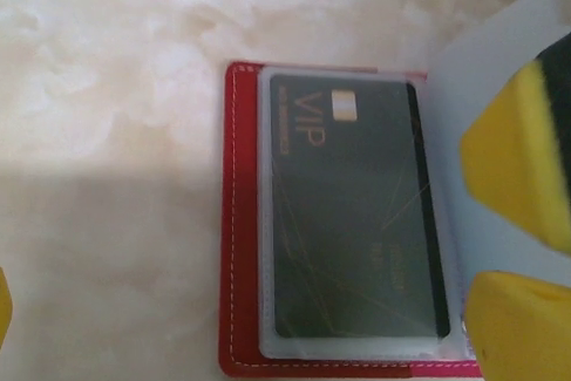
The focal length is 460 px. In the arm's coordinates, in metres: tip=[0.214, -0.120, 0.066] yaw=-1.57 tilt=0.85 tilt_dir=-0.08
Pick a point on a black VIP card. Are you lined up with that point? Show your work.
Black VIP card: at (352, 213)
Going straight down, the gripper lands at: (221, 299)
Gap right in the picture ≈ 0.041 m
Gap up in the picture ≈ 0.026 m
Picture right, in the arm's axes = (cos(yaw), sin(yaw)) = (cos(-1.57), sin(-1.57)) = (0.001, -1.000)
Picture up, in the arm's axes = (-sin(yaw), cos(yaw)) = (1.000, 0.001)
Move = gap right × picture right + gap up × picture up = 0.041 × (0.001, -1.000) + 0.026 × (1.000, 0.001) = (0.026, -0.041) m
New position = tip + move = (0.214, -0.120) + (0.026, -0.041) = (0.240, -0.161) m
Length of the move = √(0.026² + (-0.041)²) = 0.049 m
Lined up (within 0.02 m)? 0.049 ≥ 0.02, so no
